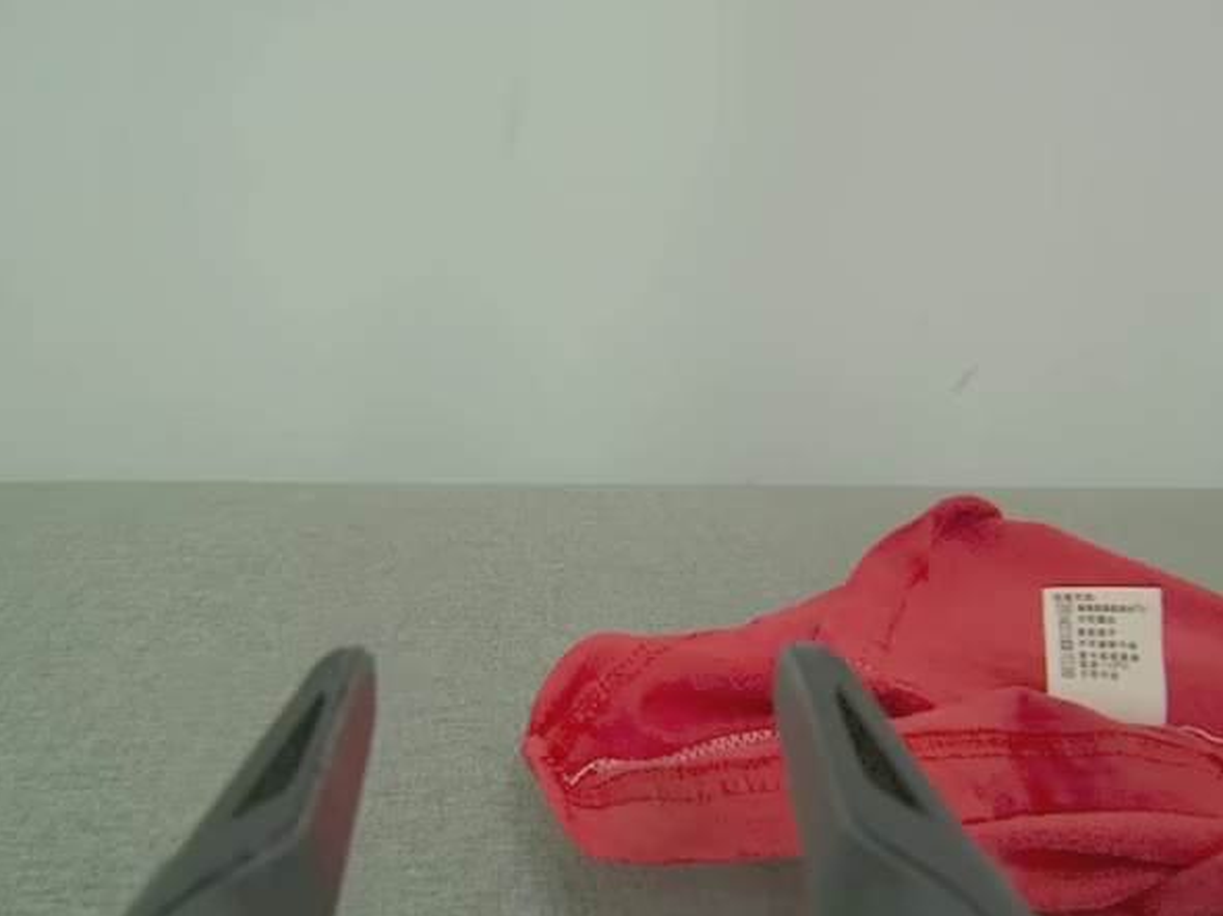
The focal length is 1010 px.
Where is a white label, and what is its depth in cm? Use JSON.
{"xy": [1093, 676], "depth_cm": 22.4}
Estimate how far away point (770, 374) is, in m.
0.547
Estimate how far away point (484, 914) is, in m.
0.204
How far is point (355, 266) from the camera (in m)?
0.508
